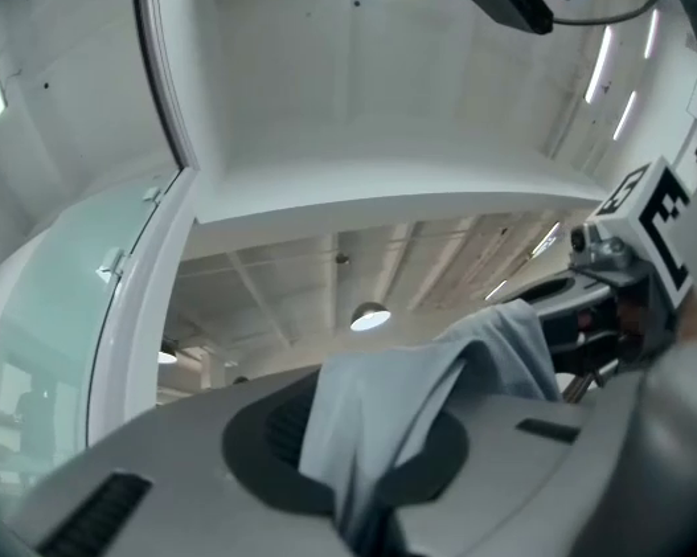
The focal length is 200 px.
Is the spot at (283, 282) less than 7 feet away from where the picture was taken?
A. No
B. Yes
A

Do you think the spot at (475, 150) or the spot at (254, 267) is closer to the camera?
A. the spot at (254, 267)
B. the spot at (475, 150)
B

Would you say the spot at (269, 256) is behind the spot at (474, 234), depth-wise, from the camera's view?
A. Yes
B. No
B

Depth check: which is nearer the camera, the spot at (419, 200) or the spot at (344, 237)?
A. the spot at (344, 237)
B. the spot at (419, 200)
B

